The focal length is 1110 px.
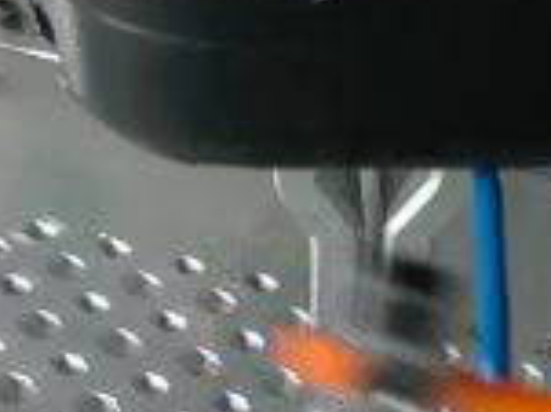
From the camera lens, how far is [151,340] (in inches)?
10.72

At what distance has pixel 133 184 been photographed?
1.019 feet

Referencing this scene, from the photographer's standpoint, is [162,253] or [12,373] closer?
[12,373]

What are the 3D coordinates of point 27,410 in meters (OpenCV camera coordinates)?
(-0.057, 0.047, 0.254)

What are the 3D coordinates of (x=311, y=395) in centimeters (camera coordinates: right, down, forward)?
(0.9, 4.6, 26.8)

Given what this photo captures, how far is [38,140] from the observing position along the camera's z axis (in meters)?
0.318

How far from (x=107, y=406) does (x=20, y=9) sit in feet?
0.515

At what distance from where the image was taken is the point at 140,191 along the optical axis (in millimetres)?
309

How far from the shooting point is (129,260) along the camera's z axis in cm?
29.0

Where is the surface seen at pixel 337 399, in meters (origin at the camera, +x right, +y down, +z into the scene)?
(0.015, 0.047, 0.268)

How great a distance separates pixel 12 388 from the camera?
257mm

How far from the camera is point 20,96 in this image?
33.0cm

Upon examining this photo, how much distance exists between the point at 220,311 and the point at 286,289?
0.019 metres

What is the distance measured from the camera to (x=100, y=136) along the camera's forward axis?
1.058 feet

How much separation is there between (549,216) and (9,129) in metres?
0.159

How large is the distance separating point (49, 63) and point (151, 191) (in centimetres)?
6.2

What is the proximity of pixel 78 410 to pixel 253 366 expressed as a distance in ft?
0.144

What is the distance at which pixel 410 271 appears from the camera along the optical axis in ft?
0.987
